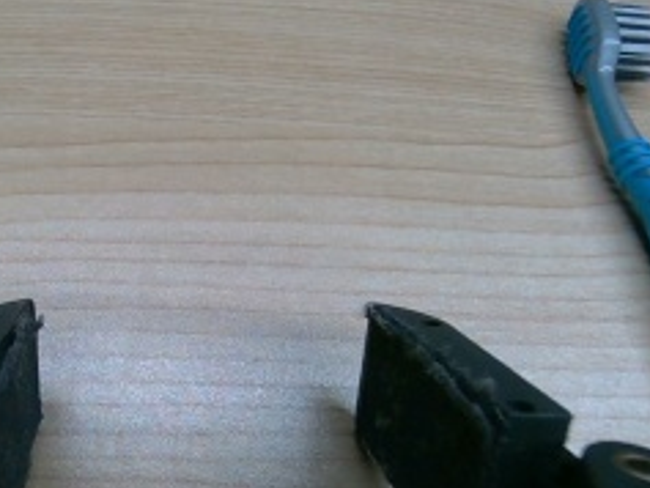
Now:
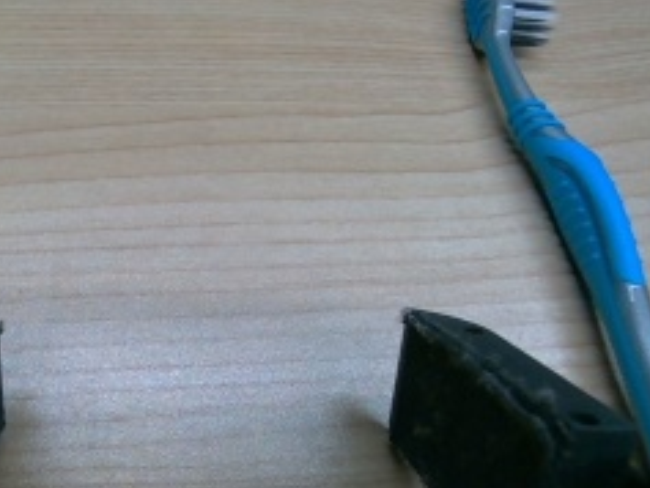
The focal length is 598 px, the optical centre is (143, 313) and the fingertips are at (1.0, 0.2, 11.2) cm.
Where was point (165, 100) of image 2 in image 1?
[256, 117]
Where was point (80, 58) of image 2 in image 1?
[174, 72]
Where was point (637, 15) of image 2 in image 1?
out of view
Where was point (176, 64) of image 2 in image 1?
[268, 82]
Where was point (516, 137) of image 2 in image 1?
[617, 177]
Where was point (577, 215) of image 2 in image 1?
out of view
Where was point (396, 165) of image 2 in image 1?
[490, 198]
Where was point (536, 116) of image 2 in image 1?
[640, 156]
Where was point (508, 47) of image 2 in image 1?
[612, 84]
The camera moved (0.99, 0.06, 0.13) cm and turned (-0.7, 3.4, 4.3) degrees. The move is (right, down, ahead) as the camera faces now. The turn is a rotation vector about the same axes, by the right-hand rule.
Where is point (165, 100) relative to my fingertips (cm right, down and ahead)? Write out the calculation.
In image 1: (256, 117)
Lens distortion: small
Without the rotation = (256, 117) rotated by (0.7, -3.4, -4.3) degrees = (205, 104)
Shift in x = 205 - 165 = 40 px
Pixels from centre = 205 - 143 = 62 px
Depth = (focal length * move right - pixels from centre * move ahead) / shift = (598 * 0.99 - 62 * 0.13) / 40 = (592.02 - 8.06) / 40 = 583.96 / 40 = 14.6 cm
Right of the camera = (x - centre x) * depth / focal length = (165 - 143) * 14.6 / 598 = 0.5 cm
Down from the camera = (y - centre y) * depth / focal length = (100 - 313) * 14.6 / 598 = -5.2 cm
From the fingertips = (right, down, depth) - fingertips = (0.5, -5.2, 14.6) - (1.0, 0.2, 11.2) = (-0.5, -5.4, 3.4) cm
Would closing now pinch that exact spot? no
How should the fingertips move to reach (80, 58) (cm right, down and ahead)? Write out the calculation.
In image 1: (174, 72)
Lens distortion: small
Without the rotation = (174, 72) rotated by (0.7, -3.4, -4.3) degrees = (120, 63)
Shift in x = 120 - 80 = 40 px
Pixels from centre = 120 - 143 = -23 px
Depth = (focal length * move right - pixels from centre * move ahead) / shift = (598 * 0.99 - (-23) * 0.13) / 40 = (592.02 - (-2.99)) / 40 = 595.01 / 40 = 14.9 cm
Right of the camera = (x - centre x) * depth / focal length = (80 - 143) * 14.9 / 598 = -1.6 cm
Down from the camera = (y - centre y) * depth / focal length = (58 - 313) * 14.9 / 598 = -6.4 cm
From the fingertips = (right, down, depth) - fingertips = (-1.6, -6.4, 14.9) - (1.0, 0.2, 11.2) = (-2.6, -6.6, 3.7) cm
Would closing now pinch that exact spot? no
